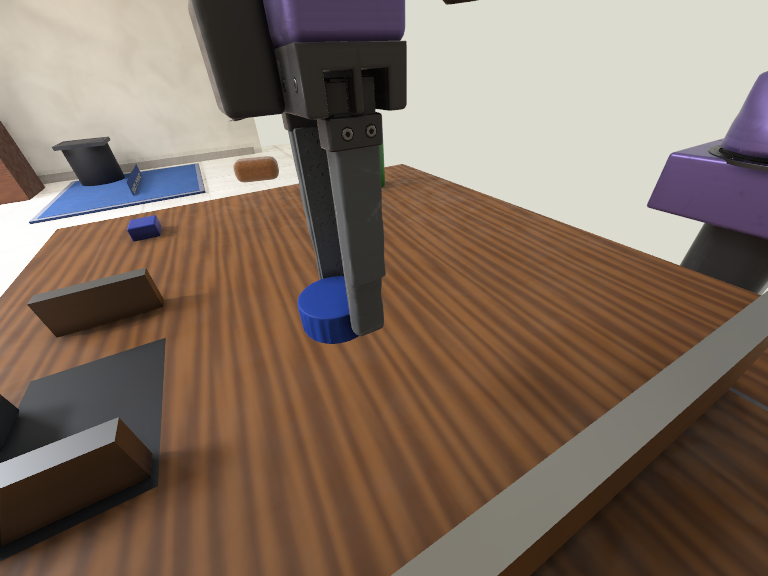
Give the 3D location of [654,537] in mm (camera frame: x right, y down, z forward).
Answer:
(165, 152, 189)

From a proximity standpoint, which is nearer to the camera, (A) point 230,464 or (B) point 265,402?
(A) point 230,464

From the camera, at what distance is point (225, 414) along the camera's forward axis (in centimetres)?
27.2

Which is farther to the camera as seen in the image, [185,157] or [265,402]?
[185,157]

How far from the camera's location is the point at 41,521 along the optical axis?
20.5 centimetres

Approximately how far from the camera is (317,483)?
0.22 meters

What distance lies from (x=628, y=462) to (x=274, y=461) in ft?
0.73

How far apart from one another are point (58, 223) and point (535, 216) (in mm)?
3916

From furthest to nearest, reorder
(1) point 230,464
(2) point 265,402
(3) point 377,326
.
1. (2) point 265,402
2. (1) point 230,464
3. (3) point 377,326

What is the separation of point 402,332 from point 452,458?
14.1cm

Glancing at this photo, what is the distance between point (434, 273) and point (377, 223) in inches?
12.36

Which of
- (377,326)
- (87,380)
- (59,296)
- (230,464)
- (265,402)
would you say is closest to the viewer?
(377,326)

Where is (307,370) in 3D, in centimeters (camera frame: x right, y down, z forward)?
(-7.6, 8.2, 30.8)

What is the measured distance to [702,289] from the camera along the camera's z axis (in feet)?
1.26

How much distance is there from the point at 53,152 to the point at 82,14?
162.2 centimetres

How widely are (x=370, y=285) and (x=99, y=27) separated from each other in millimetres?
5623

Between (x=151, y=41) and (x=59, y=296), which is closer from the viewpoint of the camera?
(x=59, y=296)

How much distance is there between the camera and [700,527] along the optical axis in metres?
0.19

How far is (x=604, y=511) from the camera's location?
201 mm

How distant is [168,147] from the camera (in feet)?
14.46

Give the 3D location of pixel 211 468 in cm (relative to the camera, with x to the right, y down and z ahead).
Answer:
(-13.1, 13.7, 23.4)

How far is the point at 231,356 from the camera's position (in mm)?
328

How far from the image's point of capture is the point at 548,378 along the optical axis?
0.29 meters
